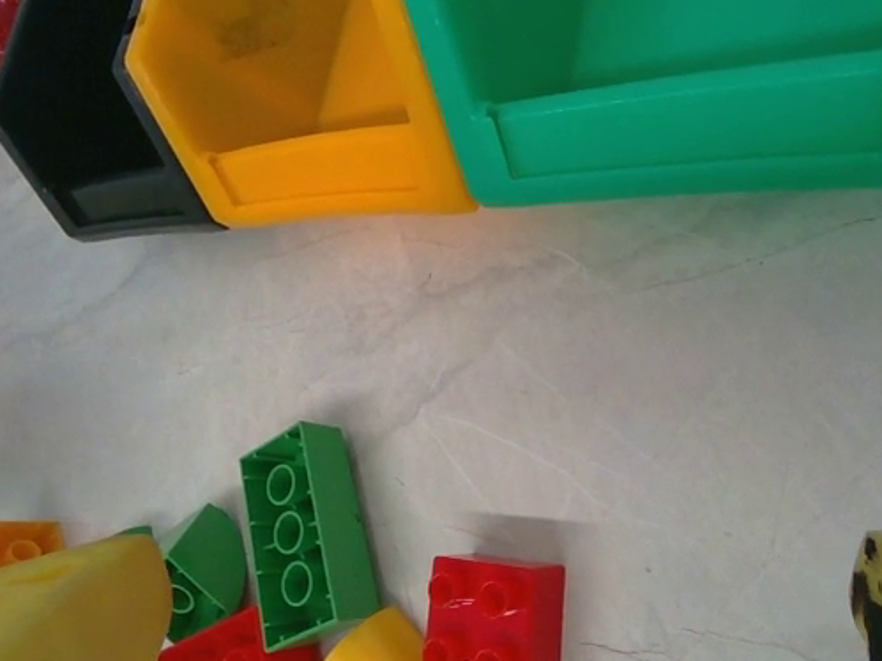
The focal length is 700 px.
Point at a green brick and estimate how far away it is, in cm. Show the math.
Location: (315, 577)
Endpoints: (290, 430), (324, 635)
Apparent span = √((324 − 290)² + (635 − 430)²) = 208 px
Actual span ≈ 6.4 cm
Distance = focal length × actual span ÷ apparent span = 700 × 6.4 ÷ 208 = 21.5 cm
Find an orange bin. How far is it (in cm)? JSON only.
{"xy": [276, 64], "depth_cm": 27.6}
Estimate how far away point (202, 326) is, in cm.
31.0
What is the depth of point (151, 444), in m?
0.307
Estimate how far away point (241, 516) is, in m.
0.265
